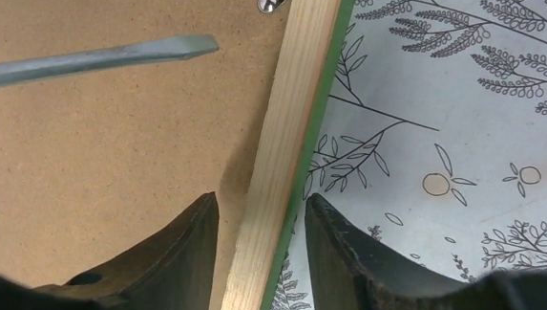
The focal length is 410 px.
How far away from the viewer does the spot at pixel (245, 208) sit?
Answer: 14.7 centimetres
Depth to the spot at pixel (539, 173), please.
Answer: 12.9 centimetres
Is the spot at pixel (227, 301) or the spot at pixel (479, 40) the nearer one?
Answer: the spot at pixel (479, 40)
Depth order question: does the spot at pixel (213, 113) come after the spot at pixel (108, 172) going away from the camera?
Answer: no
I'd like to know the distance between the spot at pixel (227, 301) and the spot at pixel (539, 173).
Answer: 11.6 centimetres
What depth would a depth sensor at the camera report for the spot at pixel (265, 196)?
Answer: 14.4 centimetres
